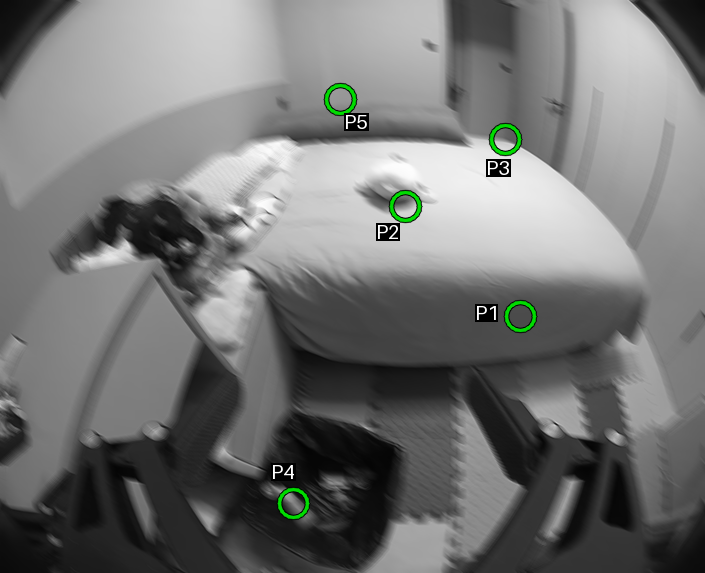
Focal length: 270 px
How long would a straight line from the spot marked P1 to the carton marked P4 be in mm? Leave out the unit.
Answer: 860
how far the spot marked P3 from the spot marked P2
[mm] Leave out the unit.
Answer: 3324
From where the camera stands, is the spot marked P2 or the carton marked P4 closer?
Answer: carton marked P4
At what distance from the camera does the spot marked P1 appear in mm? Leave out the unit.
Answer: 733
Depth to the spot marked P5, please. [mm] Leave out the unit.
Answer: 2168
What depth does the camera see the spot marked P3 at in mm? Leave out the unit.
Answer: 2862
